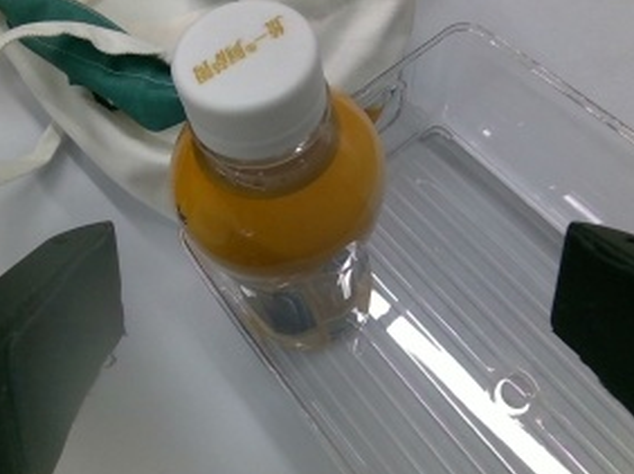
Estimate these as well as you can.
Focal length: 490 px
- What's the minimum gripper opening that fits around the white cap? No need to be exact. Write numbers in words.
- twenty-seven millimetres
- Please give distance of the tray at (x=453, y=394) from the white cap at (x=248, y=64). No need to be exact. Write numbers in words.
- one hundred eighty-five millimetres
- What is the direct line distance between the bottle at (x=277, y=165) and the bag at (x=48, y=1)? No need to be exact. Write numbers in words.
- one hundred eighty-four millimetres
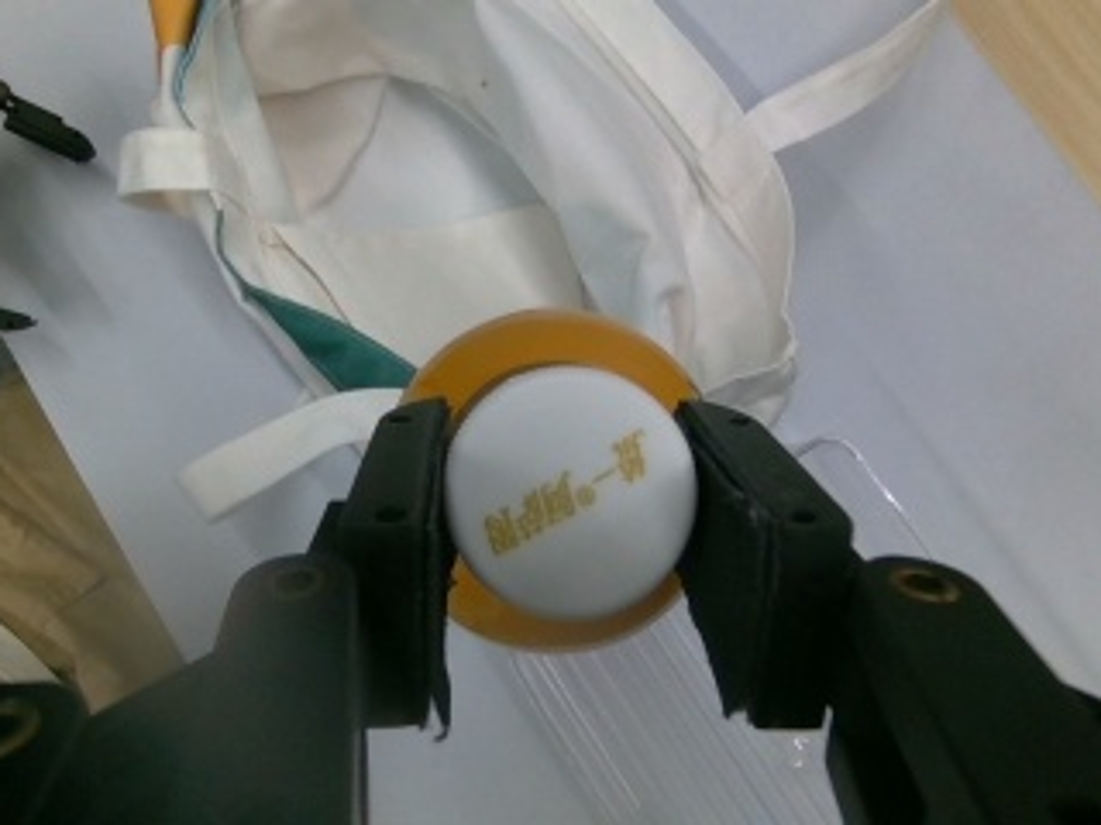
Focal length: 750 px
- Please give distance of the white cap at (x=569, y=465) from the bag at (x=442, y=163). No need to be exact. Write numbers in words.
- three hundred seventeen millimetres
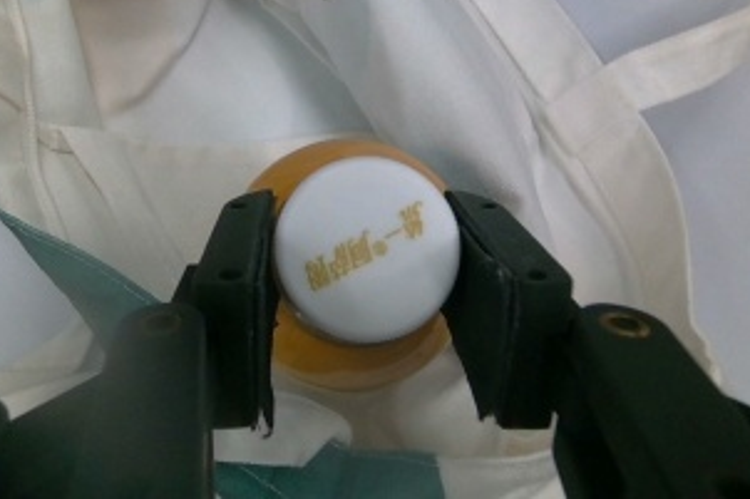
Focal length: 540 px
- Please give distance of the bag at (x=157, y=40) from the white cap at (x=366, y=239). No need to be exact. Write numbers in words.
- one hundred ninety-six millimetres
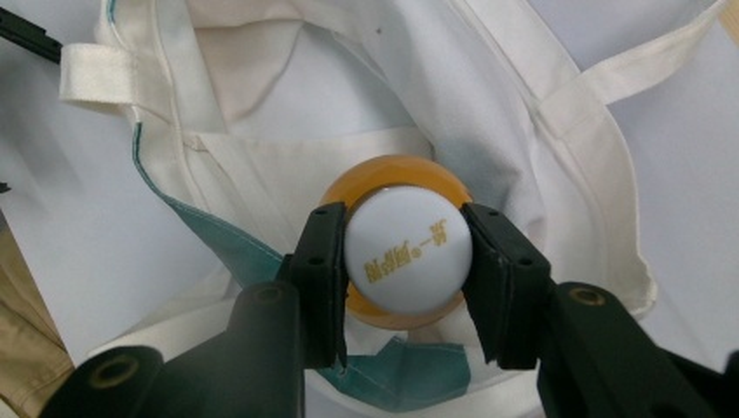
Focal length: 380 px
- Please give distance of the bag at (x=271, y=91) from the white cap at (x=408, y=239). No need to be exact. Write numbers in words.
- one hundred ninety-nine millimetres
